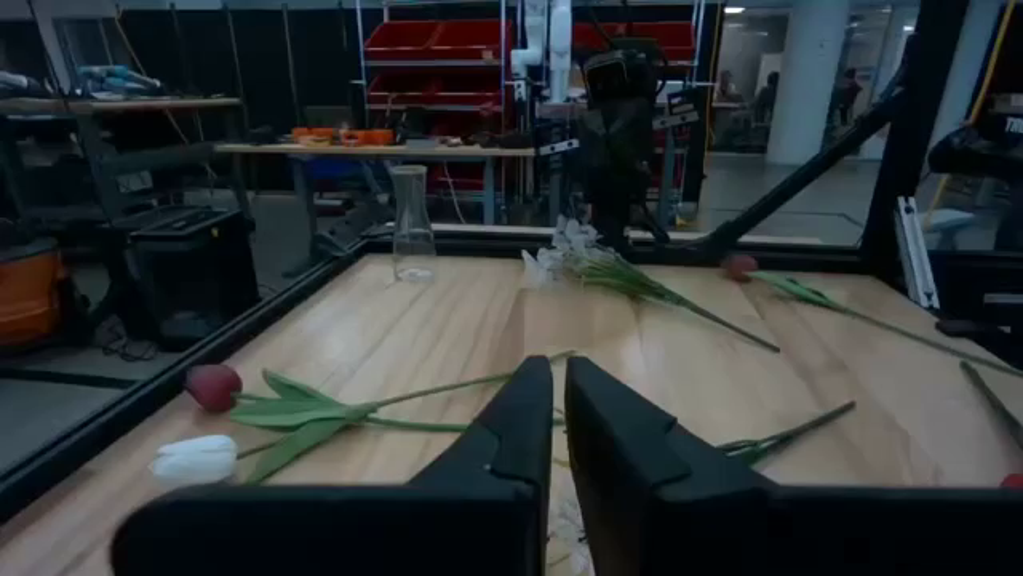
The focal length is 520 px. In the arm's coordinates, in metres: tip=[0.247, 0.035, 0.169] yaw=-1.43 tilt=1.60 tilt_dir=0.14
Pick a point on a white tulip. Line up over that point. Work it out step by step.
White tulip: pixel (194, 461)
Going straight down, the gripper lands: below the picture
Offset right in the picture ≈ -0.207 m
Offset up in the picture ≈ 0.167 m
Picture right, in the arm's axes = (cos(yaw), sin(yaw)) = (cos(-1.43), sin(-1.43)) = (0.140, -0.990)
Picture up, in the arm's axes = (-sin(yaw), cos(yaw)) = (0.990, 0.140)
Move = offset right × picture right + offset up × picture up = -0.207 × (0.140, -0.990) + 0.167 × (0.990, 0.140) = (0.136, 0.228) m
Target = tip + move = (0.247, 0.035) + (0.136, 0.228) = (0.383, 0.263) m
Length of the move = √(0.136² + 0.228²) = 0.265 m
Lined up before moving (within 0.02 m)? 0.265 ≥ 0.02, so no
